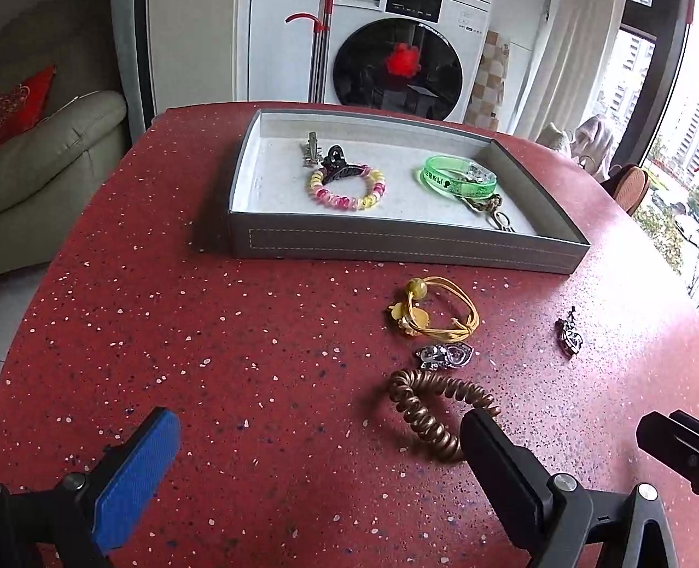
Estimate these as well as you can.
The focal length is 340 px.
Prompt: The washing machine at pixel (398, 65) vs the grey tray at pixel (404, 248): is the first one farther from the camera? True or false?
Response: True.

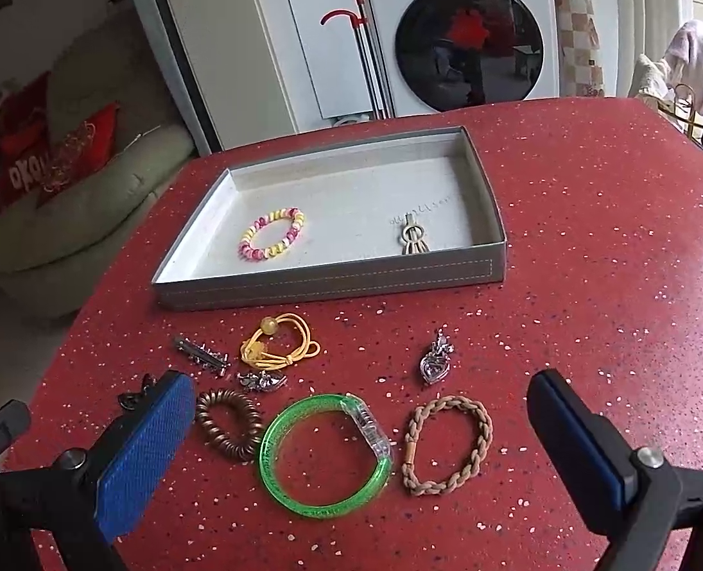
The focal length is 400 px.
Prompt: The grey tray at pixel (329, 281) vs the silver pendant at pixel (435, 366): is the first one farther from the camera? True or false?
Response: True.

